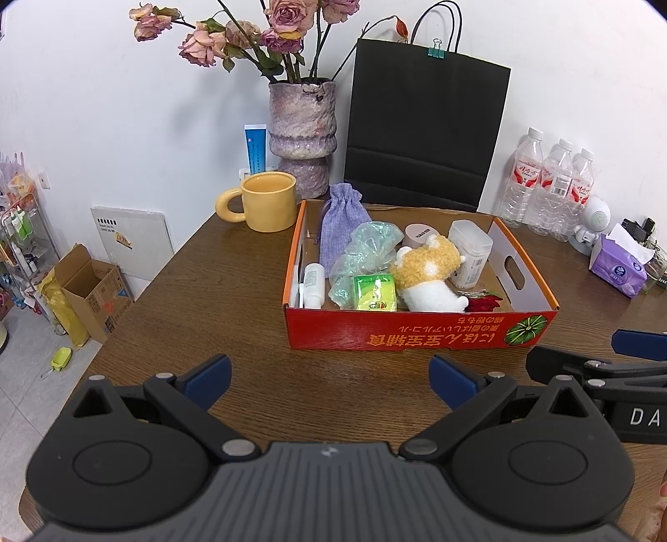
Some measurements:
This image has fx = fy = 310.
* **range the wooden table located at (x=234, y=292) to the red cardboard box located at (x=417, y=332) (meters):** 0.246
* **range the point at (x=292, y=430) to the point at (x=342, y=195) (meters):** 0.317
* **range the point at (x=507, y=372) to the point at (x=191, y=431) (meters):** 0.371
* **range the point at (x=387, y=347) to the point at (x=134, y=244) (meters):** 1.051
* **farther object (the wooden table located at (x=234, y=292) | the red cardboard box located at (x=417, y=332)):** wooden table
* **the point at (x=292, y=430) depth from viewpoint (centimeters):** 27.5
